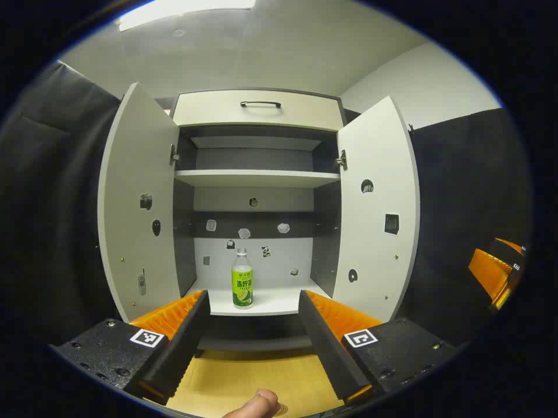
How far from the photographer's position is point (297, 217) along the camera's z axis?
763mm

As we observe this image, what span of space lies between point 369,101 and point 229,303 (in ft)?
7.657

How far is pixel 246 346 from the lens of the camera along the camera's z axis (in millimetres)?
475

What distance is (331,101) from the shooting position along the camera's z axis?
492 millimetres

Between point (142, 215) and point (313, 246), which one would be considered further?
point (313, 246)

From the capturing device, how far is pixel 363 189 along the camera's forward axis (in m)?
0.409

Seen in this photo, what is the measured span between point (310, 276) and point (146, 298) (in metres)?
0.660

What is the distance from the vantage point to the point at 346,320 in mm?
94

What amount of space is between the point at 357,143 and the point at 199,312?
0.488 meters

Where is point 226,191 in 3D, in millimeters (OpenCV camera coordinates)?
(-210, -79, 722)

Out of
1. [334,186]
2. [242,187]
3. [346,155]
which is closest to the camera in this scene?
[346,155]

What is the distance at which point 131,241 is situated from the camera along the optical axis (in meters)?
0.234

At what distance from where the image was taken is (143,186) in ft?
0.914

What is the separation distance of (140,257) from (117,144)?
0.227 meters

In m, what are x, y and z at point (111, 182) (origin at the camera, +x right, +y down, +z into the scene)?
(-0.235, -0.045, 0.181)

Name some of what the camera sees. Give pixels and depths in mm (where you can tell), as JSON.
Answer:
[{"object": "light wooden tabletop", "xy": [244, 377]}, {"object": "dark handle", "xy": [278, 104], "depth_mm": 456}, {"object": "clear bottle", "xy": [242, 278]}]

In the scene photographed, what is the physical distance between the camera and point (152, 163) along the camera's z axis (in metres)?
0.308

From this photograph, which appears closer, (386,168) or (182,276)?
(386,168)
